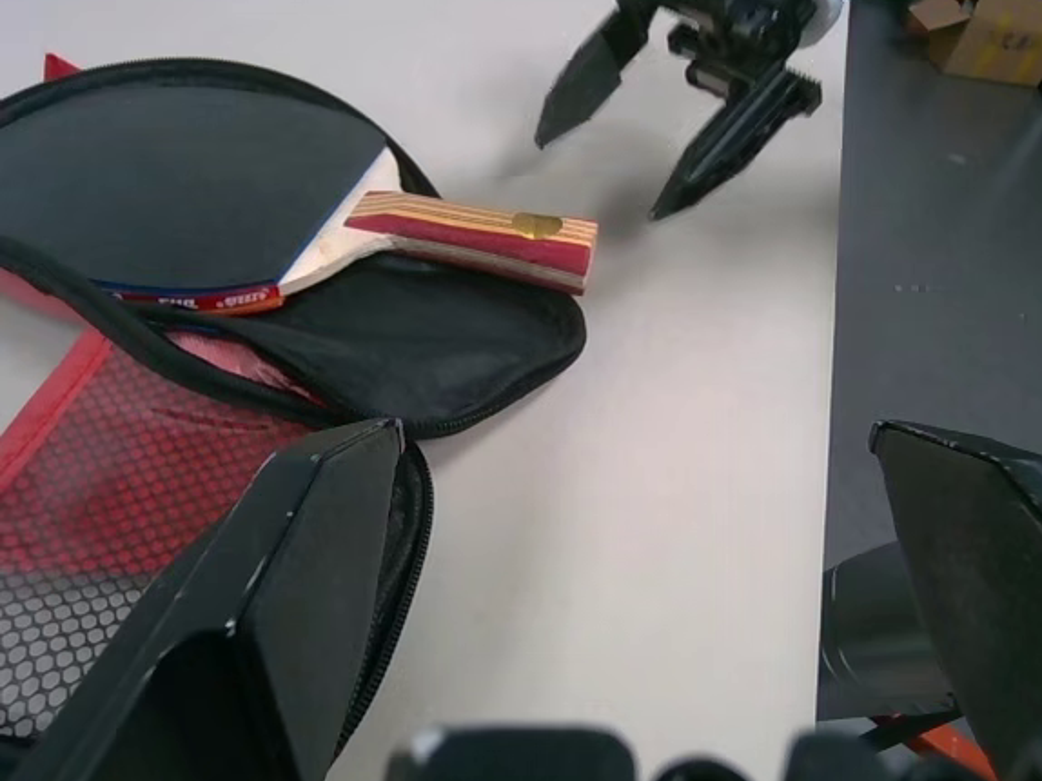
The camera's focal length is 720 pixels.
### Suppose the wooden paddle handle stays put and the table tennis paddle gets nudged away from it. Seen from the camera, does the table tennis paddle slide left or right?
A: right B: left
B

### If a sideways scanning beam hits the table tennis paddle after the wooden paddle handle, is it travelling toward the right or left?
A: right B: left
B

